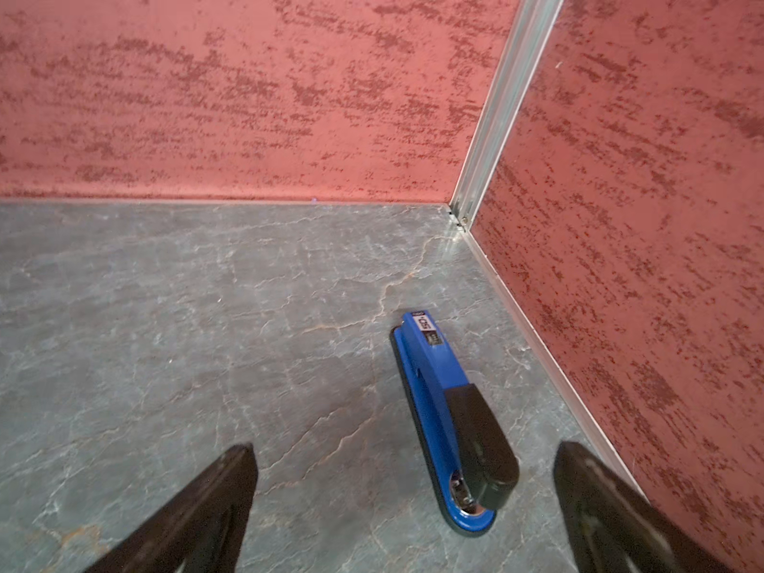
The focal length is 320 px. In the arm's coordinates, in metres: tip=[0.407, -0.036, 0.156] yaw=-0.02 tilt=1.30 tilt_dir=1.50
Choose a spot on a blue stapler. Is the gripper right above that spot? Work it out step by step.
Blue stapler: pixel (454, 421)
Spot straight below the gripper: (358, 565)
Gap right in the picture ≈ 0.051 m
Gap up in the picture ≈ 0.062 m
Picture right, in the arm's axes = (cos(yaw), sin(yaw)) = (cos(-0.02), sin(-0.02)) = (1.000, -0.020)
Picture up, in the arm's axes = (-sin(yaw), cos(yaw)) = (0.020, 1.000)
Move = gap right · picture right + gap up · picture up = 0.051 · (1.000, -0.020) + 0.062 · (0.020, 1.000) = (0.052, 0.061) m
Target = tip + move = (0.407, -0.036) + (0.052, 0.061) = (0.459, 0.025) m
Distance to move = √(0.052² + 0.061²) = 0.080 m
Lined up (within 0.02 m)? 0.080 ≥ 0.02, so no
